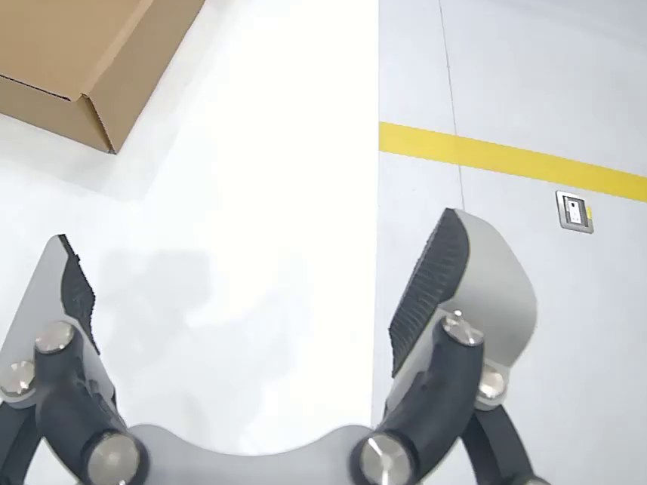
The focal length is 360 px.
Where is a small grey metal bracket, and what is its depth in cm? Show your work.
Position in the image: (574, 210)
Edge pixels: (572, 193), (577, 230)
Span in pixels = √((577 − 572)² + (230 − 193)²) = 37 px
Physical span ≈ 11.0 cm
Depth = focal length × physical span / span in pixels = 360 × 11.0 / 37 = 107.0 cm
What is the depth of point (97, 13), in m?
0.29
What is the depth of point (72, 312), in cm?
8.9
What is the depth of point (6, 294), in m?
0.22
